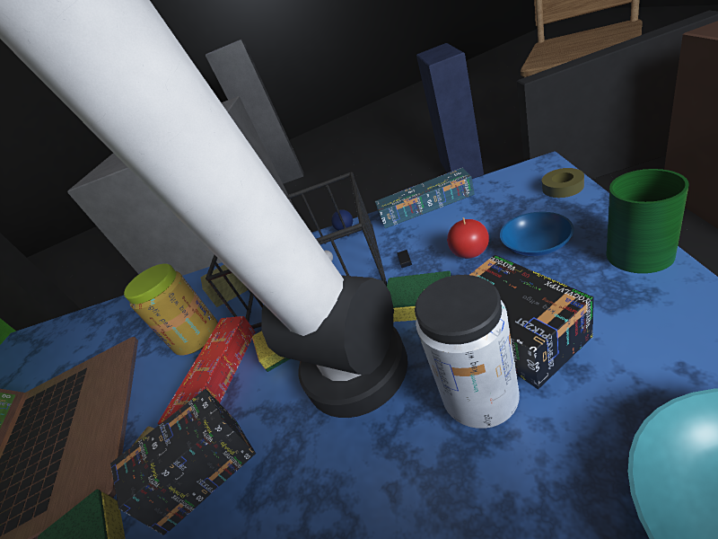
[request] How far away does the box at [179, 463] sit from the point where this was shot? Answer in a sentence.
[reply] I'd say 16.1 inches.
[request] How far away does pixel [717, 465] sit from the point where this was shot? Answer in a sentence.
[reply] I'd say 12.4 inches.
[request] How far away does pixel [474, 434] sit from the point where this was shot? Answer in a sentence.
[reply] I'd say 15.8 inches.
[request] How far away does the jar at [468, 349] sit from the point where this was shot? Answer in a sentence.
[reply] I'd say 12.8 inches.
